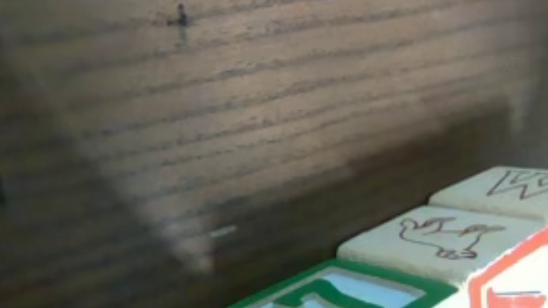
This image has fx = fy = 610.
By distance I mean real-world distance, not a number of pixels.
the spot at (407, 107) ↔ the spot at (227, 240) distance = 2 in
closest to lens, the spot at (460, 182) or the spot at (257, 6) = the spot at (257, 6)
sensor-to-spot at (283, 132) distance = 4 in
